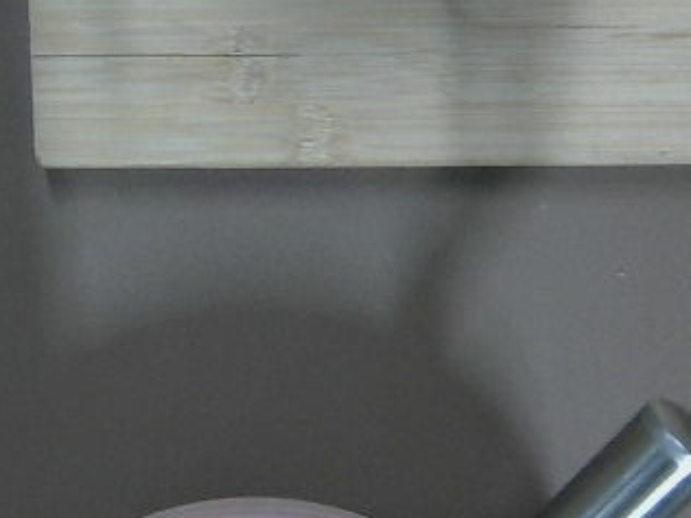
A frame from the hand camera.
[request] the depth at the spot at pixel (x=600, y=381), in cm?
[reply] approx. 34.2 cm
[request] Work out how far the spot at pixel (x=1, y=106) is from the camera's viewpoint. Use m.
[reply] approx. 0.305 m
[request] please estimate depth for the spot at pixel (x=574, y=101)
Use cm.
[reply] approx. 30.8 cm
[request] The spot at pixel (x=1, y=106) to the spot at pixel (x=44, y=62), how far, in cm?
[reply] approx. 2.6 cm
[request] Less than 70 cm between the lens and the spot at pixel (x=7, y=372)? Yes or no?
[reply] yes
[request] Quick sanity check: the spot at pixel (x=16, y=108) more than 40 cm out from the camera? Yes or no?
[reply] no
